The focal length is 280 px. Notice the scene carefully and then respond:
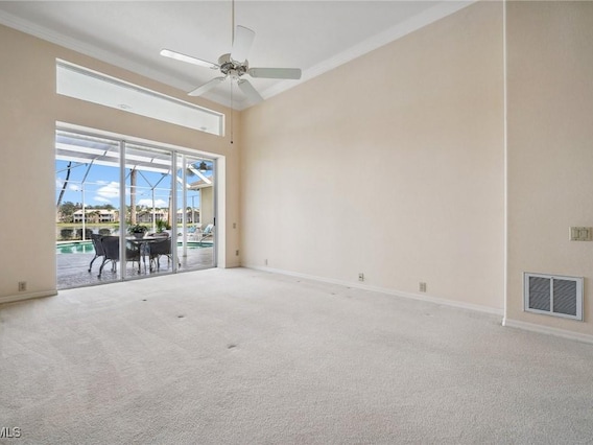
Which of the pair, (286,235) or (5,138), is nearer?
(5,138)

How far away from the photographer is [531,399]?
182 cm

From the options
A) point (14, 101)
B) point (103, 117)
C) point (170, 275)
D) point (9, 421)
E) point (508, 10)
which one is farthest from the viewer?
point (170, 275)

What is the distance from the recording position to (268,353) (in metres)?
2.35

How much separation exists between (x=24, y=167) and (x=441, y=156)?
5734 millimetres

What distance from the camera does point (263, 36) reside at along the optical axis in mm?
4171

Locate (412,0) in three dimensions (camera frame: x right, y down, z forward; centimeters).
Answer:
(147, -282, 363)

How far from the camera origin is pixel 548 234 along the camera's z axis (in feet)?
9.49

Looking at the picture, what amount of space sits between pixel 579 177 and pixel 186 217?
6021 mm

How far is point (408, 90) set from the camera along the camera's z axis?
4112 mm

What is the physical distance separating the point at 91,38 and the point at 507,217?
612cm

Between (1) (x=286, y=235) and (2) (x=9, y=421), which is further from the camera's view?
(1) (x=286, y=235)

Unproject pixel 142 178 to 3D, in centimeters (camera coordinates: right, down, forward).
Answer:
(-303, -87, 532)

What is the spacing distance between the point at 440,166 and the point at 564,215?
1387 millimetres

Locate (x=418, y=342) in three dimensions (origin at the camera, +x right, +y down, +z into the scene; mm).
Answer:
(1117, 1107, 2649)

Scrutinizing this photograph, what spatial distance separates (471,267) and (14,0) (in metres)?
6.62

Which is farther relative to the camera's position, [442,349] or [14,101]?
[14,101]

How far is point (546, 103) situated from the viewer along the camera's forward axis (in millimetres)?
2897

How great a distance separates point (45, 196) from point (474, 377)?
216 inches

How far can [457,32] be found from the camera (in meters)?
3.69

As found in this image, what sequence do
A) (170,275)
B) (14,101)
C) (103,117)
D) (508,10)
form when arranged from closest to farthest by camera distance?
(508,10), (14,101), (103,117), (170,275)

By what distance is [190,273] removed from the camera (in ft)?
18.9

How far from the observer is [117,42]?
4228 millimetres
